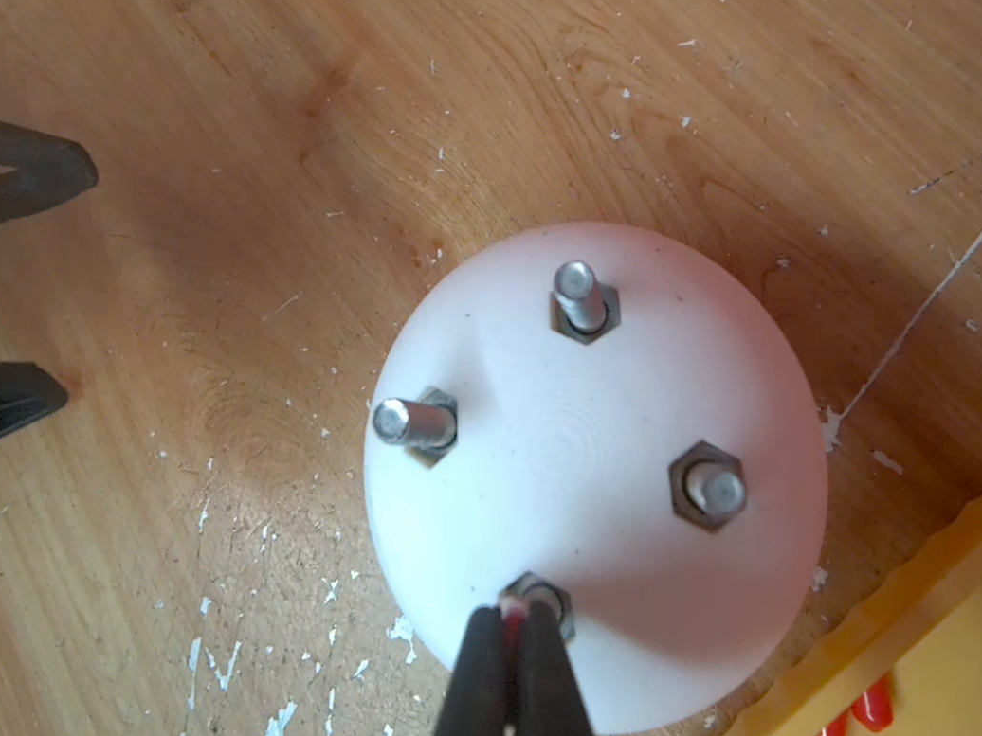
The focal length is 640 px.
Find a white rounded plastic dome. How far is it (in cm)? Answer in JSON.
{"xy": [548, 490], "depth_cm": 11.9}
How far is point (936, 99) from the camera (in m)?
0.239
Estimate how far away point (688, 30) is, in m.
0.267
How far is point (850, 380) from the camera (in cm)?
22.3
